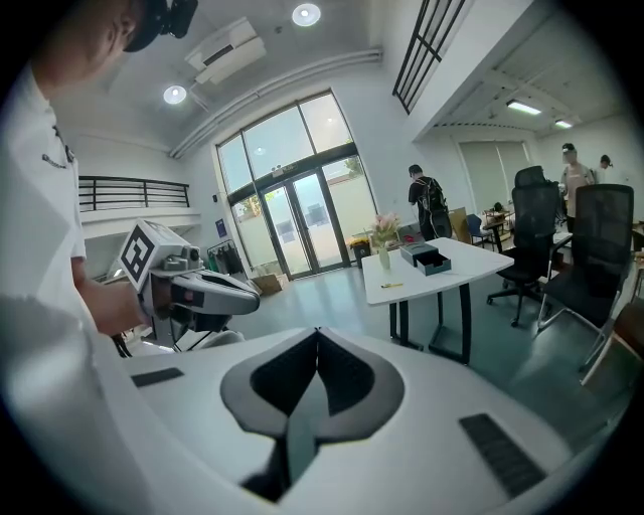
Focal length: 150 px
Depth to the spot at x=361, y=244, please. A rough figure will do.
3.2 metres
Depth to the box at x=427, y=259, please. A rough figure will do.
0.7 metres
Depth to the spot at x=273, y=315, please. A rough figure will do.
2.3 metres
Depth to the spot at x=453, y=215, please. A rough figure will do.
2.7 metres
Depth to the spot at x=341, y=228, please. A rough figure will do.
3.6 metres
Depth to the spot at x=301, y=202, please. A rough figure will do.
3.5 metres
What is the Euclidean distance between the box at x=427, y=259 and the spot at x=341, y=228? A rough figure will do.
2.9 metres
